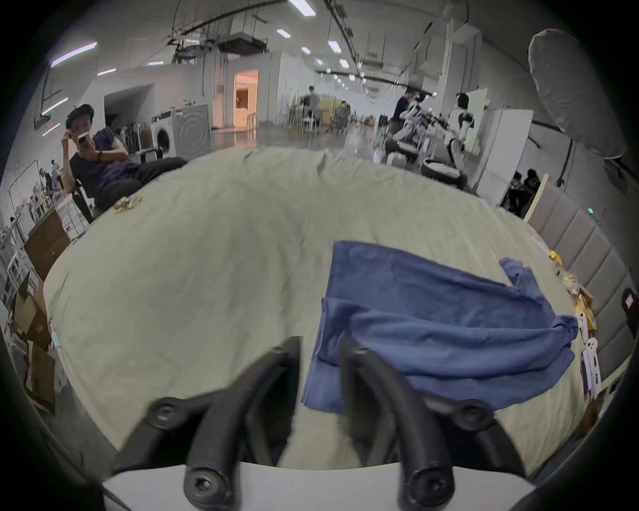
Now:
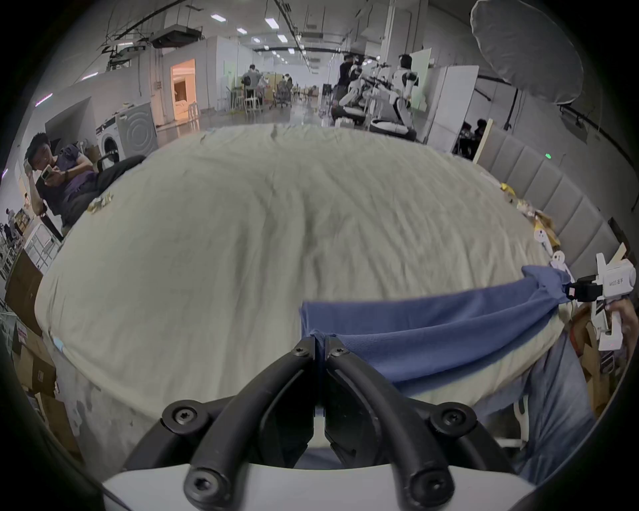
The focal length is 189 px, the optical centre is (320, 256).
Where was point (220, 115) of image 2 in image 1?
[277, 130]
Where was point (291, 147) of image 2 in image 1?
[335, 186]
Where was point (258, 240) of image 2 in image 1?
[265, 315]
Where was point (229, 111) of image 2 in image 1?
[286, 128]
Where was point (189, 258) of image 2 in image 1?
[188, 314]
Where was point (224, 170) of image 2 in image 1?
[256, 203]
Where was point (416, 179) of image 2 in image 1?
[467, 247]
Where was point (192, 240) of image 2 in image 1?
[197, 290]
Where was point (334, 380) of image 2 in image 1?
on the gripper
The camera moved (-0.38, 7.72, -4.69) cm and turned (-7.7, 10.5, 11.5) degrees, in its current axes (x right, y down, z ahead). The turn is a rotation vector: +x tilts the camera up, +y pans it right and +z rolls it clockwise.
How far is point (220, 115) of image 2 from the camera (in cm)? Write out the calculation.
Match in image 1: (277, 130)
Lens distortion: too large to triangulate
Depth by eye ≈ 385.2 cm
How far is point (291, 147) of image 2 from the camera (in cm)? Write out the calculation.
Match in image 1: (335, 186)
Lens distortion: too large to triangulate
Depth by eye ≈ 51.4 cm
